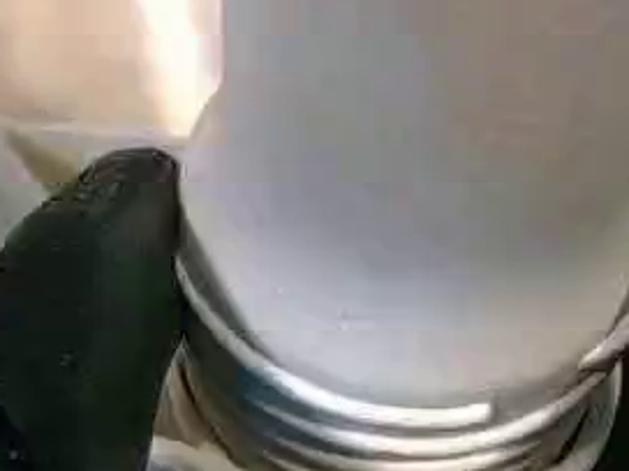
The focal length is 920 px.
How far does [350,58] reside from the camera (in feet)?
0.22

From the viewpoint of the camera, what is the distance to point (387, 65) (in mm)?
65

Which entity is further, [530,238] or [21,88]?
[21,88]

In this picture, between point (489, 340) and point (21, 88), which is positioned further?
point (21, 88)

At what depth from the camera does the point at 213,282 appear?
0.09 meters

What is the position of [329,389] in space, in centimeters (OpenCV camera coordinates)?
(0.1, 1.4, 8.8)

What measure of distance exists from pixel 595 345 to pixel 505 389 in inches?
0.40

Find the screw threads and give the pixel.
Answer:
[385, 419]

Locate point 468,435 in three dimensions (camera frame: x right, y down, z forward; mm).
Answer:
(15, 19, 90)

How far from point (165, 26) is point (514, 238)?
129 mm

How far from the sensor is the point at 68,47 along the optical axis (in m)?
0.19

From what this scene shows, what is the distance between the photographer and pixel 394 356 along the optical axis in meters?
0.09

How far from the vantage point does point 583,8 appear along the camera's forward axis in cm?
6.0

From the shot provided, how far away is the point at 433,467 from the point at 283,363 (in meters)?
0.02

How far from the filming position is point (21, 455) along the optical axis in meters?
0.07

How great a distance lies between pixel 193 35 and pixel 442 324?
11.9 cm

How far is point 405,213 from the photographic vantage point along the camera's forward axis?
76 millimetres
